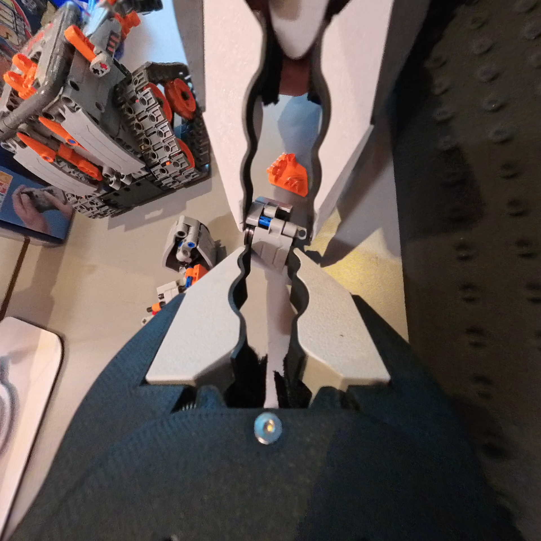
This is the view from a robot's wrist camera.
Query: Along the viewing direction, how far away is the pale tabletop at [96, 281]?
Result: Its depth is about 26.3 cm.
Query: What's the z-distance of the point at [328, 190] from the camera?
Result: I'd estimate 11.8 cm.
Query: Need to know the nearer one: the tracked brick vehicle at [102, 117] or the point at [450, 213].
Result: The nearer one is the point at [450, 213].
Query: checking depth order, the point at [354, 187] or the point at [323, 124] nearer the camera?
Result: Looks like the point at [323, 124].
